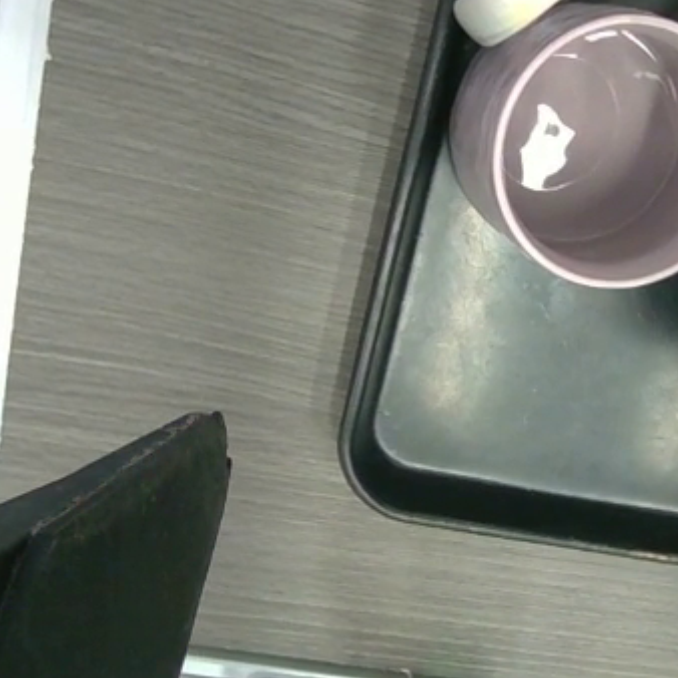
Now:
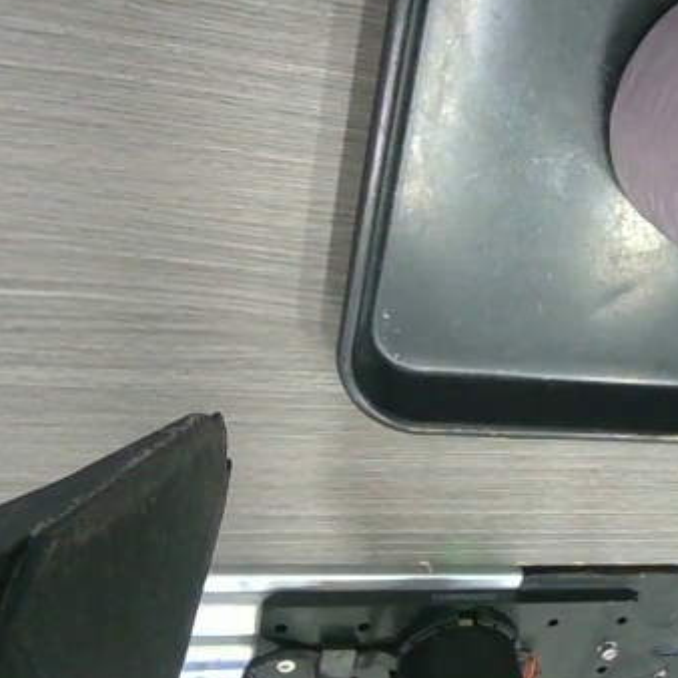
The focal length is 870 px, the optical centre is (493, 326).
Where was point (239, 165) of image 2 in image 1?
[276, 268]
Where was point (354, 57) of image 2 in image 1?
[377, 186]
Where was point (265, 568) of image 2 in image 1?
[252, 656]
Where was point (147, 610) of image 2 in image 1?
on the gripper
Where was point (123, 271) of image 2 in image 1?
[167, 351]
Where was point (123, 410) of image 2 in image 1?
hidden
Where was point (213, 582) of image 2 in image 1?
[203, 666]
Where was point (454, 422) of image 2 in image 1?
[439, 516]
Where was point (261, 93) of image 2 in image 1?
[300, 210]
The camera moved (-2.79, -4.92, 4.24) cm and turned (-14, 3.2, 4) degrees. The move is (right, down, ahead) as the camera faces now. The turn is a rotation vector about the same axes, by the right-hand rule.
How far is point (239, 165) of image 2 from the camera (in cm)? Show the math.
Match in image 1: (276, 268)
Lens distortion: small
Without the rotation = (276, 268) rotated by (14, -3.2, -4) degrees = (201, 62)
Parallax in y = 62 - 165 = -103 px
Pixels from centre = 62 - 326 = -264 px
Depth = (focal length * move down - pixels from centre * move ahead) / parallax = (870 * (-4.92) - (-264) * 4.24) / (-103) = (-4280.4 - (-1119.36)) / (-103) = -3161.04 / (-103) = 30.7 cm
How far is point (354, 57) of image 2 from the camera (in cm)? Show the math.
Match in image 1: (377, 186)
Lens distortion: small
Without the rotation = (377, 186) rotated by (14, -3.2, -4) degrees = (298, -37)
Parallax in y = -37 - 57 = -94 px
Pixels from centre = -37 - 326 = -363 px
Depth = (focal length * move down - pixels from centre * move ahead) / parallax = (870 * (-4.92) - (-363) * 4.24) / (-94) = (-4280.4 - (-1539.12)) / (-94) = -2741.28 / (-94) = 29.2 cm
